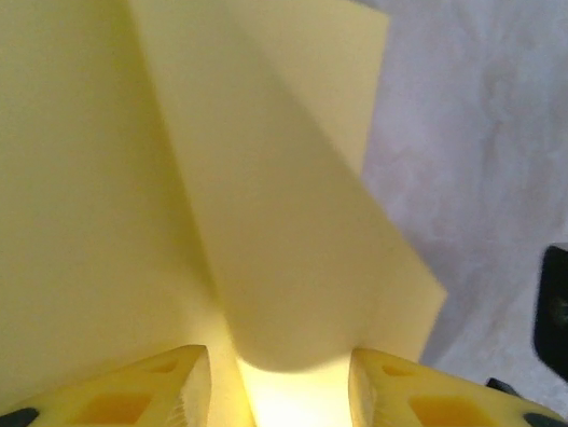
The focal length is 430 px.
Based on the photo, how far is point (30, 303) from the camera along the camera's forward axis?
7.8 cm

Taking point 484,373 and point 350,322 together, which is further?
point 484,373

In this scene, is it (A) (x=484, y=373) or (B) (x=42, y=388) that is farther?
(A) (x=484, y=373)

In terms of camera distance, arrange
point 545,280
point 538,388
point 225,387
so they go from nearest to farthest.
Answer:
point 225,387
point 545,280
point 538,388

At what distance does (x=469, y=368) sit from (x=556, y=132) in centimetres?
13.7

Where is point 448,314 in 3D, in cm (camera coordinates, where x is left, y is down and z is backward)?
(-7.6, 4.7, -19.7)

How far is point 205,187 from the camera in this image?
94 millimetres

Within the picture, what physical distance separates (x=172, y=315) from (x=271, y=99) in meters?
0.055

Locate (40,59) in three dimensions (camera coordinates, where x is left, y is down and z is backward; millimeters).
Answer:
(41, -26, -70)

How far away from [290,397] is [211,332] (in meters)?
0.031

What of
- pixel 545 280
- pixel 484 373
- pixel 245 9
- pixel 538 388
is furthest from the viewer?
pixel 538 388

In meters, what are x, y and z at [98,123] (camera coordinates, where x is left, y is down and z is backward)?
(0.035, -0.017, -0.078)

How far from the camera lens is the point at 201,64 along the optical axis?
87 mm

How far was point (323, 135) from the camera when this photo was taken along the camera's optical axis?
0.114 m

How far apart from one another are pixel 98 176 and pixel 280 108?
4.4 cm

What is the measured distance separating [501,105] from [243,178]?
137 millimetres

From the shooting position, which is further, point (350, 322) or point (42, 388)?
point (350, 322)

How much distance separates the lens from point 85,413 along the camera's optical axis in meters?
0.067

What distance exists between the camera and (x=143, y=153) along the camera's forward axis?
0.279 feet

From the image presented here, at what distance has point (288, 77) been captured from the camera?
10.2 centimetres

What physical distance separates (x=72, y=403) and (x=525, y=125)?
213 millimetres

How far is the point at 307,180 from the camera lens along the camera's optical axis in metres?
0.110

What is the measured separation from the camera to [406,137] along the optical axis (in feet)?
0.466
